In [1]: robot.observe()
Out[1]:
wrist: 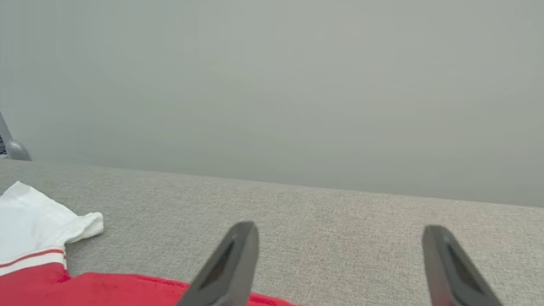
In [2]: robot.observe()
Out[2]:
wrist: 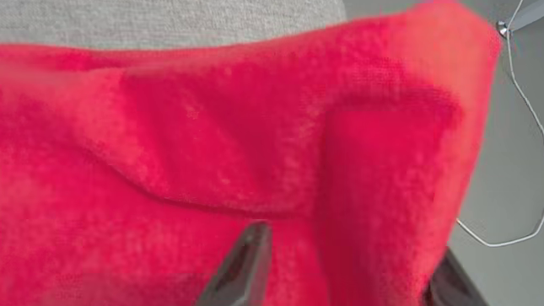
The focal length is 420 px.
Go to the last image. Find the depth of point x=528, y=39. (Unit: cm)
87.1
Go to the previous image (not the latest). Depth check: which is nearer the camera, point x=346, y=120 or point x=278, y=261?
point x=278, y=261
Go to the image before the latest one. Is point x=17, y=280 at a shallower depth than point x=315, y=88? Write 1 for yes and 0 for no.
1
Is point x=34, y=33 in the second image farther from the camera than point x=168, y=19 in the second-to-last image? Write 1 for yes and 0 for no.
0
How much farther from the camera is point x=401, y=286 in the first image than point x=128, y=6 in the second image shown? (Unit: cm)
9.7
